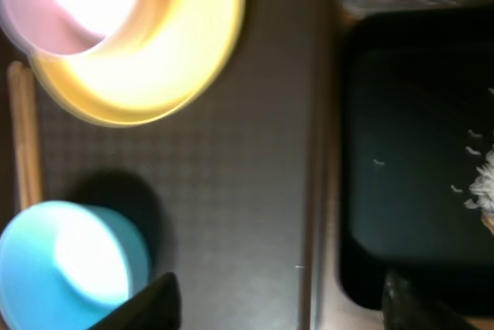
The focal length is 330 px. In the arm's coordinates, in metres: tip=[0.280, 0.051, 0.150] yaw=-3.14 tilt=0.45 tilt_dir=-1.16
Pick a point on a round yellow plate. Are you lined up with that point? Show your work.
Round yellow plate: at (122, 90)
Where the gripper would land: (314, 222)
Gap right in the image ≈ -0.161 m
Gap up in the image ≈ 0.105 m
Image right, in the arm's axes = (cos(yaw), sin(yaw)) = (cos(-3.14), sin(-3.14)) = (-1.000, -0.002)
Image up, in the arm's axes = (-sin(yaw), cos(yaw)) = (0.002, -1.000)
Move = gap right × image right + gap up × image up = -0.161 × (-1.000, -0.002) + 0.105 × (0.002, -1.000) = (0.161, -0.105) m
Goal = tip + move = (0.280, 0.051) + (0.161, -0.105) = (0.441, -0.054) m
Length of the move = √(0.161² + (-0.105)²) = 0.192 m
Lined up (within 0.02 m)? 0.192 ≥ 0.02, so no
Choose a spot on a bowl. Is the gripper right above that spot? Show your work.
Bowl: at (71, 266)
Where the gripper would land: (314, 222)
Gap right in the image ≈ -0.219 m
Gap up in the image ≈ -0.050 m
Image right, in the arm's axes = (cos(yaw), sin(yaw)) = (cos(-3.14), sin(-3.14)) = (-1.000, -0.002)
Image up, in the arm's axes = (-sin(yaw), cos(yaw)) = (0.002, -1.000)
Move = gap right × image right + gap up × image up = -0.219 × (-1.000, -0.002) + (-0.050) × (0.002, -1.000) = (0.219, 0.050) m
Goal = tip + move = (0.280, 0.051) + (0.219, 0.050) = (0.499, 0.101) m
Length of the move = √(0.219² + 0.050²) = 0.225 m
Lined up (within 0.02 m)? 0.225 ≥ 0.02, so no
